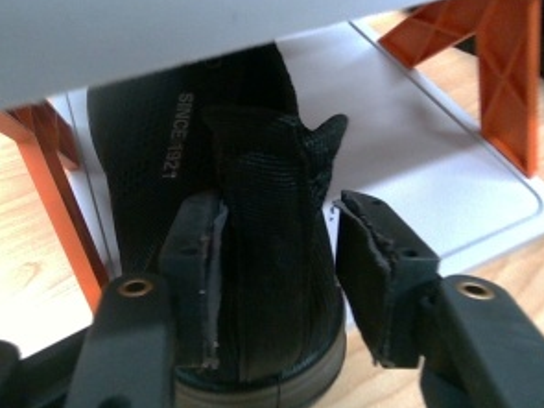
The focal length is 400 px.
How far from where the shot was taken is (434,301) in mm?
75

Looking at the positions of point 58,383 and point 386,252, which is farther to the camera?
point 386,252

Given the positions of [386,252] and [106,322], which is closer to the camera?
[106,322]

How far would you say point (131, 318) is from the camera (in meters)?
0.060

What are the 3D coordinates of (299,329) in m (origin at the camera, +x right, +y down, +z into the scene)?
(0.007, 0.034, 0.108)

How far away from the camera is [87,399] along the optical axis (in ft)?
0.148

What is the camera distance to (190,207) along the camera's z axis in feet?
0.304

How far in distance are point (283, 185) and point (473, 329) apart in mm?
54

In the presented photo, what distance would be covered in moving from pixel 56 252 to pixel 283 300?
178mm

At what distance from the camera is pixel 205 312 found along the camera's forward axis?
0.072m

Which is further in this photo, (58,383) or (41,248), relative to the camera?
(41,248)

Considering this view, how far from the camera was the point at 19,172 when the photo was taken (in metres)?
0.260

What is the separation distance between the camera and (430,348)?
0.240 ft

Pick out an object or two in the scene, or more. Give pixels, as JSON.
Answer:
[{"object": "black shoe", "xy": [266, 192]}]

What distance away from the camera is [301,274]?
100 mm

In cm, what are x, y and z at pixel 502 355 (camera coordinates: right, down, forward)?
(3.1, 2.0, 5.6)

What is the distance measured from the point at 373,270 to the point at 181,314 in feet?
0.128
